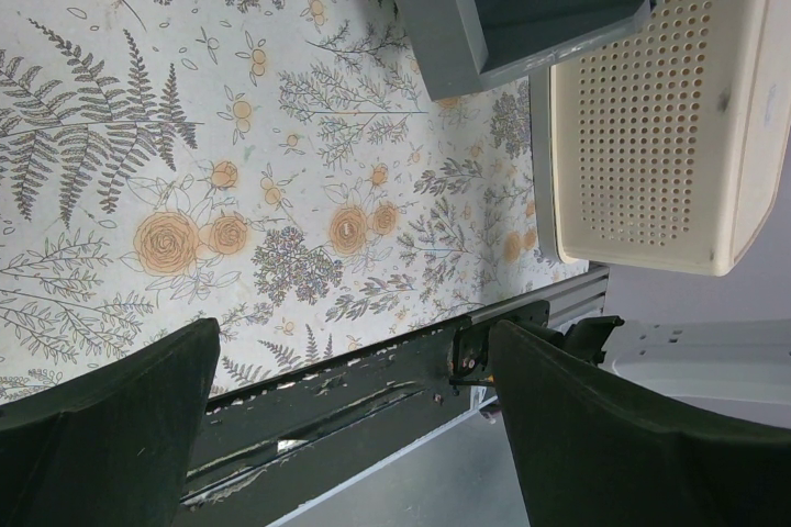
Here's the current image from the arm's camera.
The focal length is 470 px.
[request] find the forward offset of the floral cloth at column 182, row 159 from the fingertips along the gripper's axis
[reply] Around 155 mm
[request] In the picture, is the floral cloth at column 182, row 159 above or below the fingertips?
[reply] Above
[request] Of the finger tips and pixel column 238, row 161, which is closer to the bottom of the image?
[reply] The finger tips
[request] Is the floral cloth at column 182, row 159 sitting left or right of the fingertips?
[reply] Left
